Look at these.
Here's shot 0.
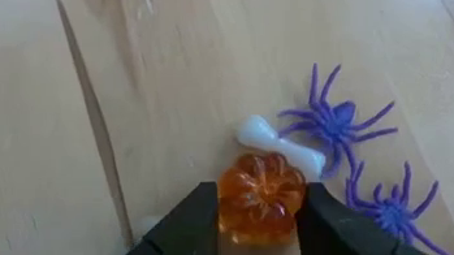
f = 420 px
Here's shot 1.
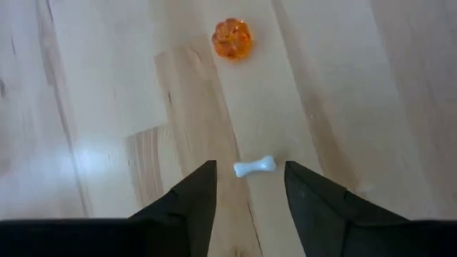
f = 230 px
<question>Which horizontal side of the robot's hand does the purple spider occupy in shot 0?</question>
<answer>right</answer>
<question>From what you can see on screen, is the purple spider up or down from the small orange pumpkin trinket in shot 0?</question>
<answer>up</answer>
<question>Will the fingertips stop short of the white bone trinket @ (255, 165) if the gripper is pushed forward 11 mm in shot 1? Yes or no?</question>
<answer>yes</answer>
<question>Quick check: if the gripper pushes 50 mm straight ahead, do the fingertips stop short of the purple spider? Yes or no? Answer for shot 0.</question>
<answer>no</answer>
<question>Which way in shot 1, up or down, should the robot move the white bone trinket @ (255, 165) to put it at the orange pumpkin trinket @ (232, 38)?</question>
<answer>up</answer>
